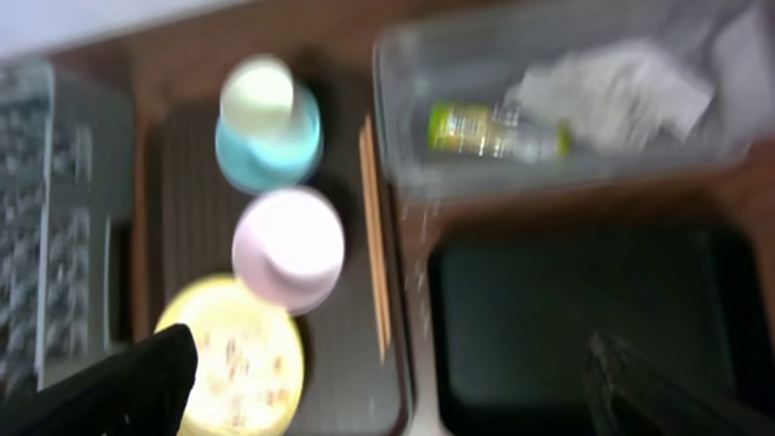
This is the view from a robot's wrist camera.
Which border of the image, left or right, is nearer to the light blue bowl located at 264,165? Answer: left
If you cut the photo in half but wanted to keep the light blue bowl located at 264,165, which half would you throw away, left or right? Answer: right
